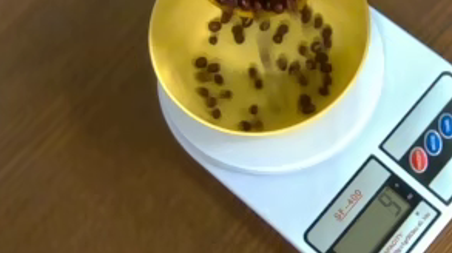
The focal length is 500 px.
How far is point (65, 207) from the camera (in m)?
0.343
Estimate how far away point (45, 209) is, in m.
0.344
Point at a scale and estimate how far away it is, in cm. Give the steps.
Location: (360, 182)
Edges: (256, 211), (409, 36)
Span in pixels = sqrt((409 - 256)^2 + (211 - 36)^2) = 232 px
Actual span: about 15.1 cm
Depth = focal length * actual span / span in pixels = 500 * 15.1 / 232 = 32.5 cm
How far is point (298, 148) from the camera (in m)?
0.302
